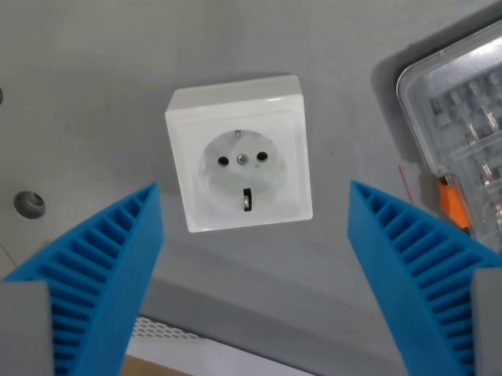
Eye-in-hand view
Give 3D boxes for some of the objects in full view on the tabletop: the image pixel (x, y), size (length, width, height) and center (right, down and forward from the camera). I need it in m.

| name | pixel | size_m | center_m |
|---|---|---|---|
| white power socket | [240, 149] | [0.060, 0.059, 0.050] | [-0.004, -0.019, 0.234] |

